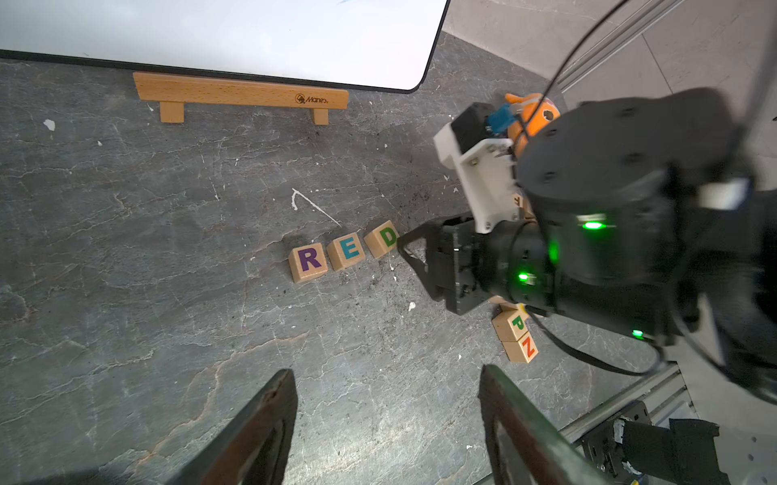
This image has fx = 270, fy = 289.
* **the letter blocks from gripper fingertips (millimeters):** 201
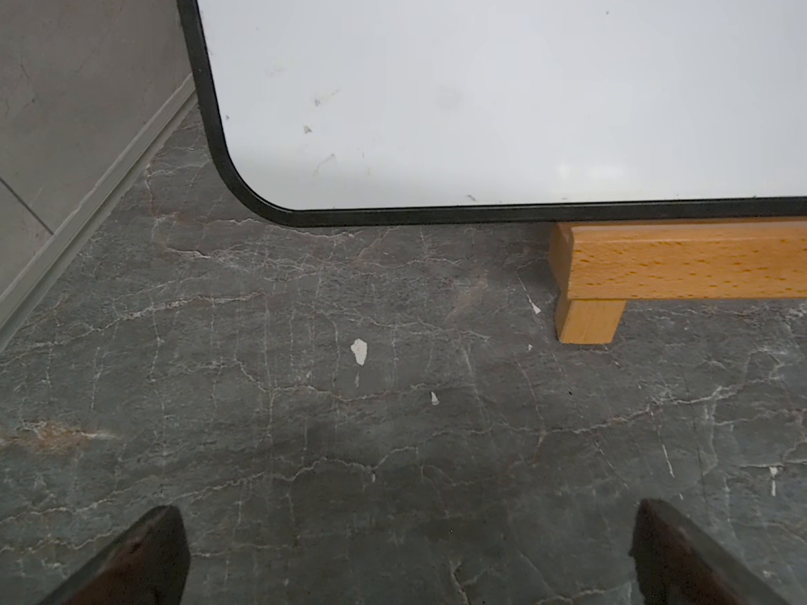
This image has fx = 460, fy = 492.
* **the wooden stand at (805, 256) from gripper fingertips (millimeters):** 122
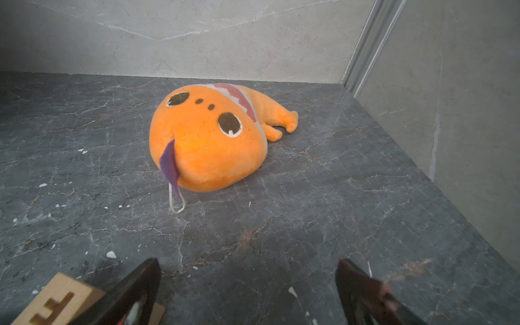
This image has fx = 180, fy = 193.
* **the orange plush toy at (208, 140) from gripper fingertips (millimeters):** 92
